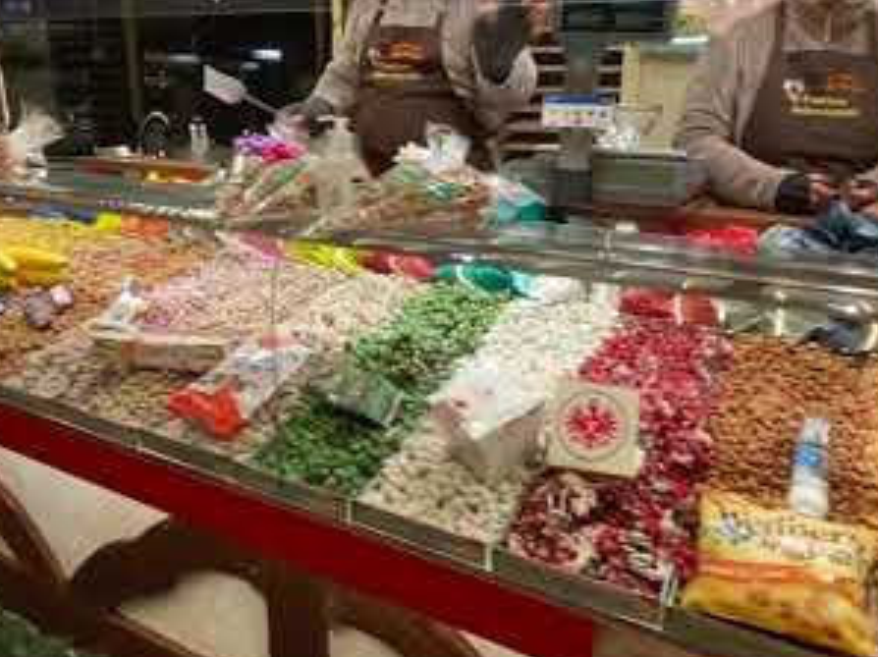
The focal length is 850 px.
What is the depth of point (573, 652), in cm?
130.7
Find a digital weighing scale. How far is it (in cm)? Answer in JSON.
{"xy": [590, 113], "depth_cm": 189.1}
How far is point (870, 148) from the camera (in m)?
2.458
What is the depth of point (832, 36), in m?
2.487
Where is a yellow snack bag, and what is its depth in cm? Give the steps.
Pixel: (785, 573)
Edges: (699, 537), (870, 611)
Size in the image = √((870 − 699)² + (611 − 537)²) = 186 px
Physical size ≈ 27.0 cm
Distance = focal length × physical size ÷ size in the image = 850 × 27.0 ÷ 186 = 123.4 cm
